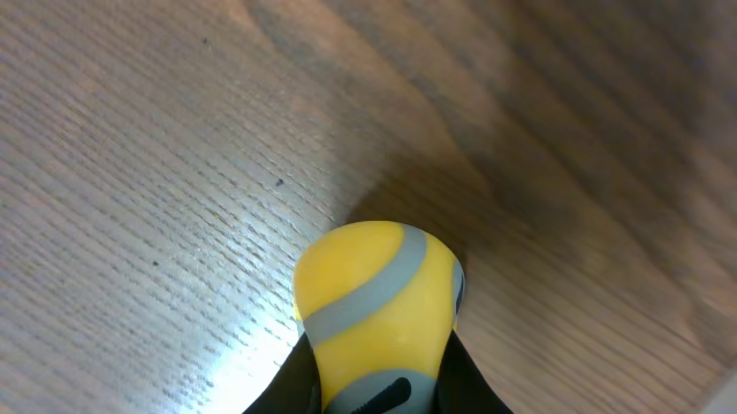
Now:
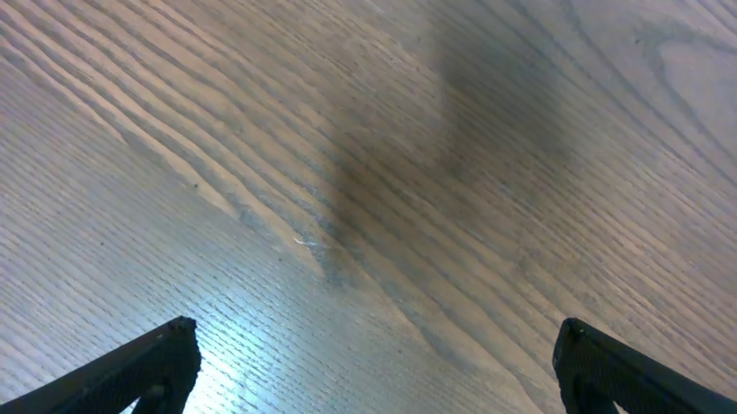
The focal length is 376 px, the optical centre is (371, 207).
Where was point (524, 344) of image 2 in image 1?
[454, 47]
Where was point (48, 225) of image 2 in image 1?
out of view
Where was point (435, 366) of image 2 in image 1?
[280, 79]
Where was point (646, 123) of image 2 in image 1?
out of view
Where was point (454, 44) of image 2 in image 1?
out of view
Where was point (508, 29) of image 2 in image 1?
out of view
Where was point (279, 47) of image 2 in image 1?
out of view
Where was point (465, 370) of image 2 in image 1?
[336, 91]
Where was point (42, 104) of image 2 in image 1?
out of view
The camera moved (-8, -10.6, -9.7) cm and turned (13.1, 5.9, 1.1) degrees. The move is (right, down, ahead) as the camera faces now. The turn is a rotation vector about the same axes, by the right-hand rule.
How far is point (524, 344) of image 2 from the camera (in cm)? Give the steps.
Same point in image 1: (454, 47)
Lens distortion: small
Without the rotation = (454, 47) rotated by (-13.1, -5.9, -1.1) degrees = (408, 142)
Parallax in y = 142 - 344 = -202 px
Pixels from centre = 142 - 207 = -65 px
Depth = (focal length * move down - pixels from centre * move ahead) / parallax = (376 * (-10.6) - (-65) * (-9.7)) / (-202) = (-3985.6 - 630.5) / (-202) = -4616.1 / (-202) = 22.9 cm
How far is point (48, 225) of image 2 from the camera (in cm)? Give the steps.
Same point in image 1: out of view, so can't triangulate
Depth: about 20.8 cm
